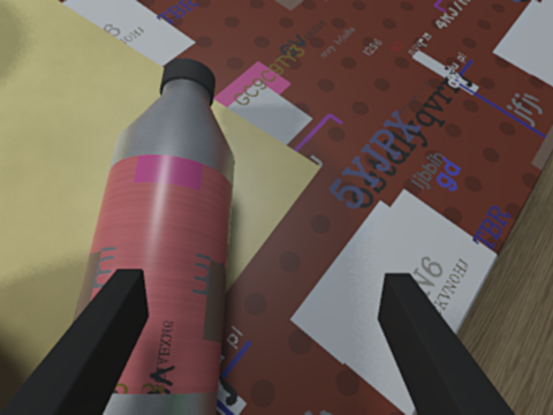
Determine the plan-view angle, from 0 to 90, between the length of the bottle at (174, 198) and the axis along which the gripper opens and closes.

Around 89 degrees.

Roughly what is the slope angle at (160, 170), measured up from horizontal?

Around 1 degree.

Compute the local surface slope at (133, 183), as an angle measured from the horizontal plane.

Around 20 degrees.

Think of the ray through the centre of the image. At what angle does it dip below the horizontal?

Around 65 degrees.

